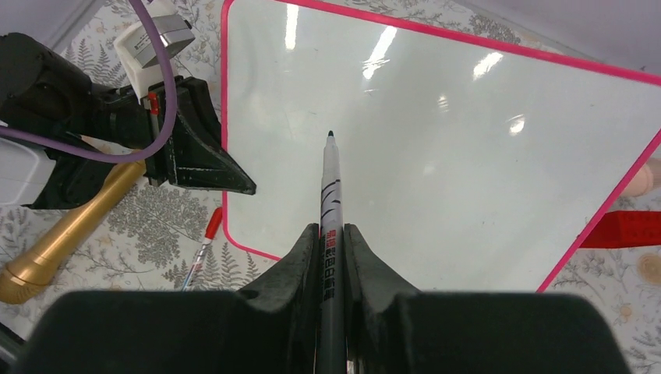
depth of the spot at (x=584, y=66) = 237 millimetres
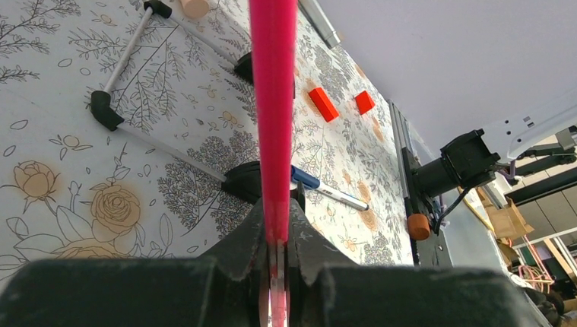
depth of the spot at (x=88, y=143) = 181 millimetres
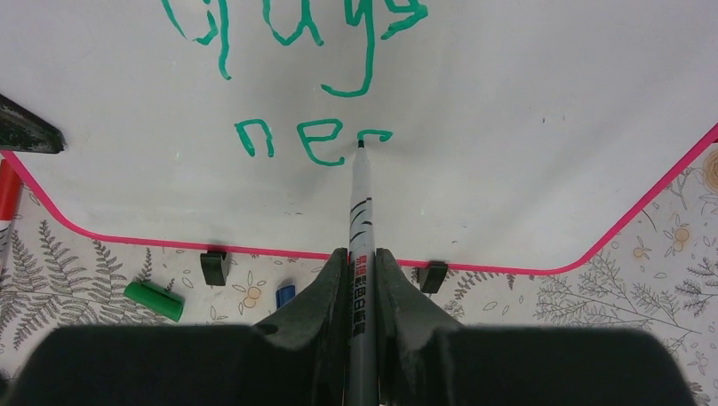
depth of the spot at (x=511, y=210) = 222 millimetres
